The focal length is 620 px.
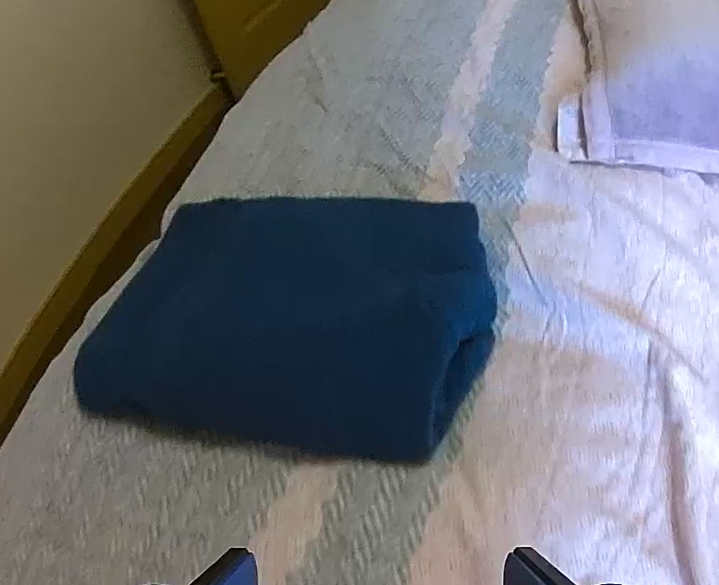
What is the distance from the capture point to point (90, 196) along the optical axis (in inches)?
60.56

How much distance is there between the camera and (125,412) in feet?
1.498

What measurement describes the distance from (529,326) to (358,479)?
18.1cm

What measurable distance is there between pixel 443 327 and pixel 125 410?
246mm

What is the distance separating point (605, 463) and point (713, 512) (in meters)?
0.085

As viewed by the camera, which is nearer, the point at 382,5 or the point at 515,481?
the point at 515,481

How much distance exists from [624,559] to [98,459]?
15.18 inches

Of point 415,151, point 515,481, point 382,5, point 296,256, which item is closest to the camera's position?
point 515,481

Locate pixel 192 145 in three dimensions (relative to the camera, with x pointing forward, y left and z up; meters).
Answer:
(1.836, 0.500, 0.459)

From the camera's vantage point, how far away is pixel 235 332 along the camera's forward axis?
17.25 inches

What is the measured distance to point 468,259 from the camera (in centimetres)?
47.2

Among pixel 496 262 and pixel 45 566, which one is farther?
pixel 496 262

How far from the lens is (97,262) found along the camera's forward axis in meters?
1.570

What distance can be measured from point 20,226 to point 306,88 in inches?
38.23

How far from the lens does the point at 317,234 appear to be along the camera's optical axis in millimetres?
509

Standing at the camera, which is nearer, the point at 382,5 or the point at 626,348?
the point at 626,348

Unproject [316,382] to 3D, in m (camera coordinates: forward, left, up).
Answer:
(0.408, 0.028, -0.058)

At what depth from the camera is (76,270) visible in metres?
1.516

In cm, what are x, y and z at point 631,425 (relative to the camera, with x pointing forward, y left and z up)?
(40.4, -19.1, -8.7)

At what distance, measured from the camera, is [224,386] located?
42.5cm

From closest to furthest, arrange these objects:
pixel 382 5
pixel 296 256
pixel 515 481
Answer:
pixel 515 481 < pixel 296 256 < pixel 382 5

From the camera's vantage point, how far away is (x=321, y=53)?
76.4 centimetres

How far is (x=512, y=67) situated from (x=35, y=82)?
1155 millimetres
